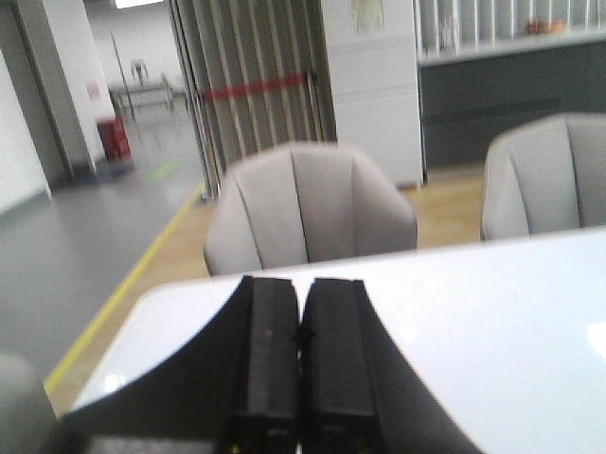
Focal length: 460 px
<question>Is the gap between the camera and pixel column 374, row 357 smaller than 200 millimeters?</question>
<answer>Yep.</answer>
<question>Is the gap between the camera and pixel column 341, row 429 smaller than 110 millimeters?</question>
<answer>Yep.</answer>
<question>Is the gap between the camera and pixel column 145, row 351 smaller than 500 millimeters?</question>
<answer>Nope.</answer>
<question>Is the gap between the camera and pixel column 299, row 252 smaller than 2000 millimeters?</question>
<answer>Yep.</answer>
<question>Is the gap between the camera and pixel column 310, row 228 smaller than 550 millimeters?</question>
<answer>Nope.</answer>
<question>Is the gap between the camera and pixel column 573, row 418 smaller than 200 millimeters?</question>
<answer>Nope.</answer>
